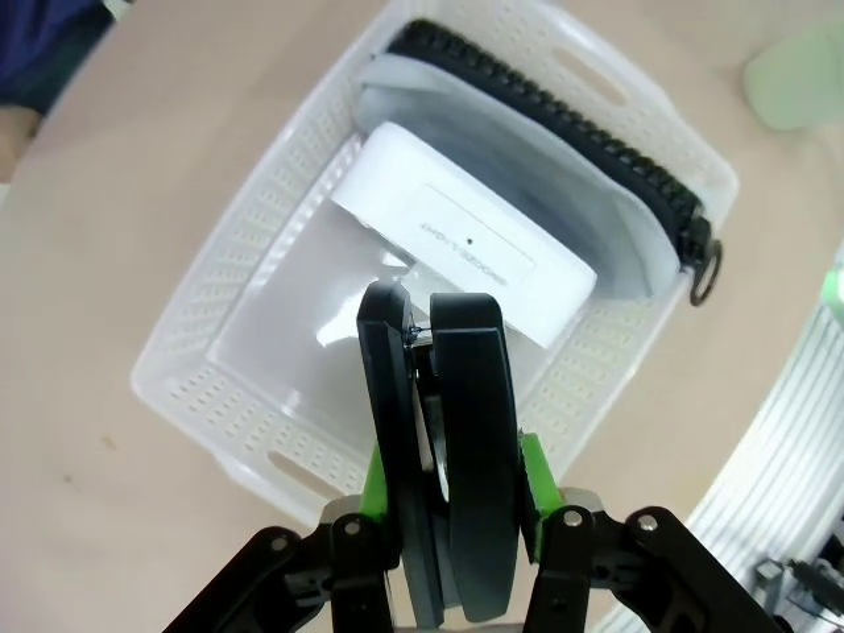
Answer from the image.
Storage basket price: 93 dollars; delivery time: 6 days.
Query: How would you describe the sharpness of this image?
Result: The image is somewhat soft, with fine details appearing slightly blurred.
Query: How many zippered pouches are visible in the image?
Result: One
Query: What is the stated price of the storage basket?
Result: The stated price of the storage basket is 93 dollars.
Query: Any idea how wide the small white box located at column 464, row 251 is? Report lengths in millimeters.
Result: 47 mm
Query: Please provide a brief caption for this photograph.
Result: Robot gripper above a white basket
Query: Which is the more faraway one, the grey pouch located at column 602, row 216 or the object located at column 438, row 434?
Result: The grey pouch
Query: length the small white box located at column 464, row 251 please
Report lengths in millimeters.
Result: 130 mm
